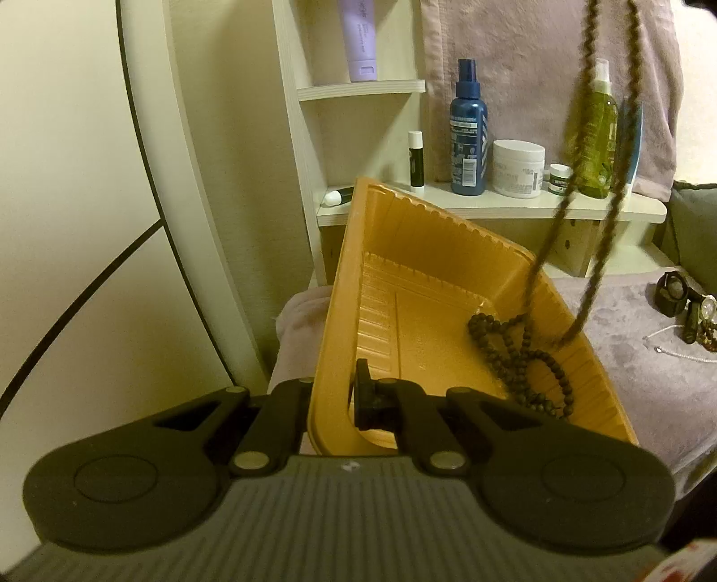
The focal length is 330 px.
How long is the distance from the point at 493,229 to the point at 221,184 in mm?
378

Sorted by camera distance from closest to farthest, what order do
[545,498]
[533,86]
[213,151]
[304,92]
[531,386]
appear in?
[545,498] → [531,386] → [304,92] → [533,86] → [213,151]

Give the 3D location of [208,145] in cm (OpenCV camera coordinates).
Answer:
(-18.8, -18.2, 38.4)

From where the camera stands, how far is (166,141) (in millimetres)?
338

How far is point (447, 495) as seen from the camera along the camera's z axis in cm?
4.8

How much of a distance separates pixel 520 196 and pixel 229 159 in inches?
14.23

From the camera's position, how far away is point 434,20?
0.27 metres

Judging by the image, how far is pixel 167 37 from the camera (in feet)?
0.86

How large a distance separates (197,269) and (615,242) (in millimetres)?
658

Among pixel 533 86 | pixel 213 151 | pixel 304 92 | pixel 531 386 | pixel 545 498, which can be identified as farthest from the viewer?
pixel 213 151

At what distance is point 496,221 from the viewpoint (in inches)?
16.39

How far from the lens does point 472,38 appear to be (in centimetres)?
28.0

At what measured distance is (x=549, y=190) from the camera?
0.34 meters

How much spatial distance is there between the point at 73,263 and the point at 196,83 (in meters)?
0.26

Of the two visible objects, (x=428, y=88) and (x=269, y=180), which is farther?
(x=269, y=180)

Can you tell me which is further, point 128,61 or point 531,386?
point 128,61

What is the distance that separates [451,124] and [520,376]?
0.26 metres

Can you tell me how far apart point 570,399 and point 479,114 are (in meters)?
0.28

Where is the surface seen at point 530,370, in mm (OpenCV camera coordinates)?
(153, 74, 249)

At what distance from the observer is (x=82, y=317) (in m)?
0.25

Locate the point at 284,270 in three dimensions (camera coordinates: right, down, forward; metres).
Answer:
(-0.102, -0.021, 0.500)

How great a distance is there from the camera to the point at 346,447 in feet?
0.29

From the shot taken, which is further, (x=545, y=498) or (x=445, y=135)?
(x=445, y=135)
